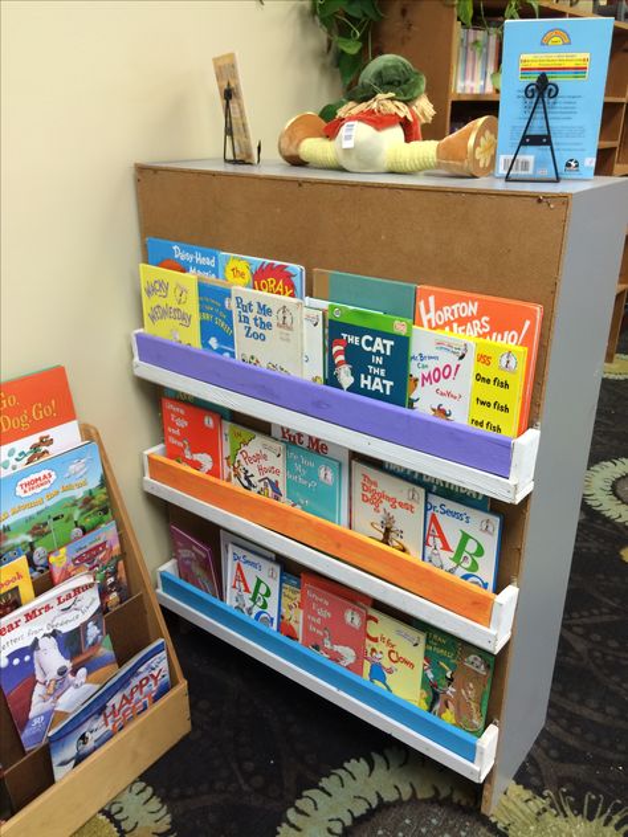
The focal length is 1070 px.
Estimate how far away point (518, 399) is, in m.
1.750
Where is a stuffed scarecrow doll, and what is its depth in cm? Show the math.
Position in the image: (387, 129)
Edge pixels: (289, 123), (496, 137)
Span in the image = √((496 - 289)² + (137 - 123)²) = 207 px
True span ≈ 39.1 cm
Depth = focal length · true span / span in the image = 1070 · 39.1 / 207 = 202.1 cm
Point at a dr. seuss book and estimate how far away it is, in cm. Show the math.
Position in the image: (569, 102)
Edge pixels: (539, 179), (565, 19)
Span in the image = √((565 - 539)² + (179 - 19)²) = 162 px
True span ≈ 27.1 cm
Depth = focal length · true span / span in the image = 1070 · 27.1 / 162 = 179.0 cm
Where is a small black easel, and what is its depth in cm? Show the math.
Position in the image: (537, 139)
Edge pixels: (531, 182), (543, 73)
Span in the image = √((543 - 531)² + (182 - 73)²) = 110 px
True span ≈ 18.3 cm
Depth = focal length · true span / span in the image = 1070 · 18.3 / 110 = 178.0 cm
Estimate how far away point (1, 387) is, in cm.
206.8
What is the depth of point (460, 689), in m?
2.064
